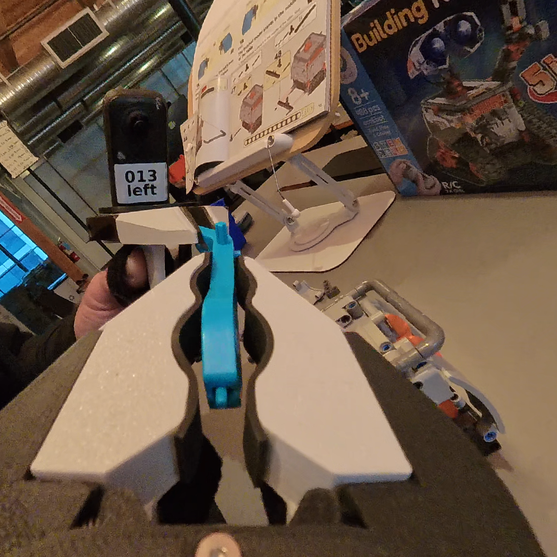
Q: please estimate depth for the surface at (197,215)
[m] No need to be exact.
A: It's 0.18 m away.
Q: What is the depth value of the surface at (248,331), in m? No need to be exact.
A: About 0.11 m.
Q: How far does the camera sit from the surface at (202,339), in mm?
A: The depth is 97 mm.
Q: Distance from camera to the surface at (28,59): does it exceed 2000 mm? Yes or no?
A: yes
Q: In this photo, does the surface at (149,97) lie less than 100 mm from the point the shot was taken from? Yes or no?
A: no
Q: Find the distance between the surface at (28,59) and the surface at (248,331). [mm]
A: Roughly 5786 mm.
